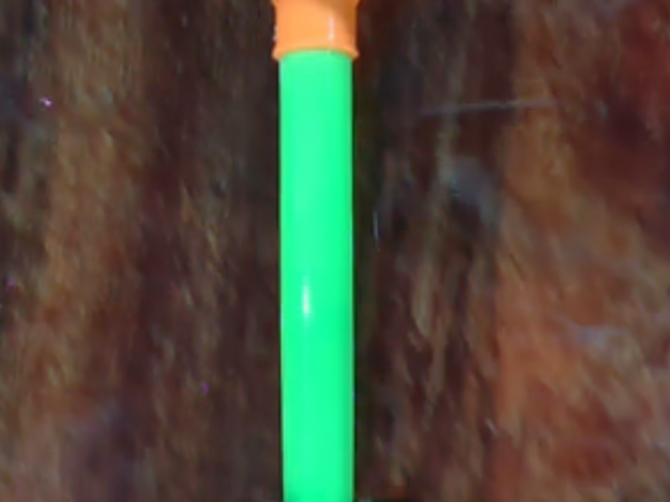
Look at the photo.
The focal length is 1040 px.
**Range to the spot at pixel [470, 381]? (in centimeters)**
34.8 cm

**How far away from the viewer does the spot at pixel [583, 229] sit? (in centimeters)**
34.1 cm

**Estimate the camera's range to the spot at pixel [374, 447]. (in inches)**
13.9 in

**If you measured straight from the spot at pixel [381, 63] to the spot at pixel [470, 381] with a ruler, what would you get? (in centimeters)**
11.0 cm

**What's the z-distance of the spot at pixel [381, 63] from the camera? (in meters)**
0.341 m

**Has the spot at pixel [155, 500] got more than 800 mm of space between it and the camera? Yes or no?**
no

